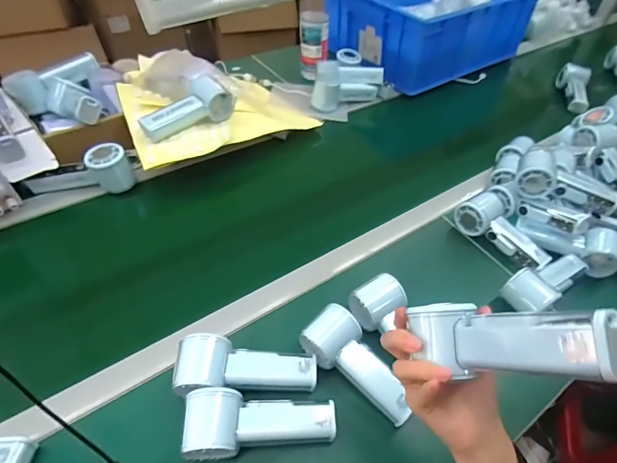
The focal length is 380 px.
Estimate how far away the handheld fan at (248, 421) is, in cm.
39.5
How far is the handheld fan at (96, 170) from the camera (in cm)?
61.0
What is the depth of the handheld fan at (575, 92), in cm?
94.7
